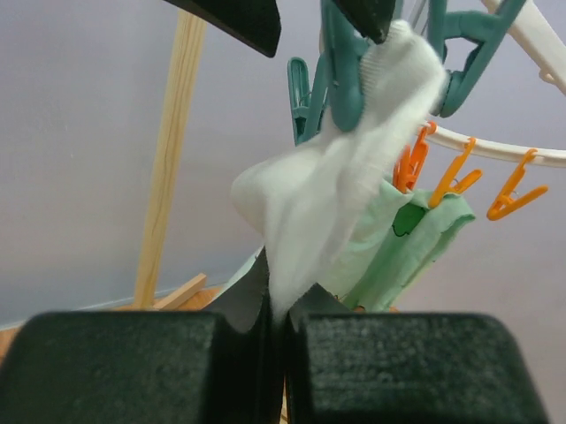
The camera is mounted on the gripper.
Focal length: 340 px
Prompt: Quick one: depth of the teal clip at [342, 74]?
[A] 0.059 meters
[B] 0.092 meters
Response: B

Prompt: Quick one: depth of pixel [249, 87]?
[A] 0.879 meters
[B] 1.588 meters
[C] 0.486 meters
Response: C

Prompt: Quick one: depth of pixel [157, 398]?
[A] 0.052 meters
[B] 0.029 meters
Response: B

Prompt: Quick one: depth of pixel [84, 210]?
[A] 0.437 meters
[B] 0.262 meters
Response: A

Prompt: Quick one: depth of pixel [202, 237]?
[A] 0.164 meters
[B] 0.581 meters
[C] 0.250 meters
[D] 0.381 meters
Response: B

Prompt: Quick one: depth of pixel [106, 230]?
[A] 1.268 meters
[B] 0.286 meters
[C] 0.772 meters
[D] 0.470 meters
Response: D

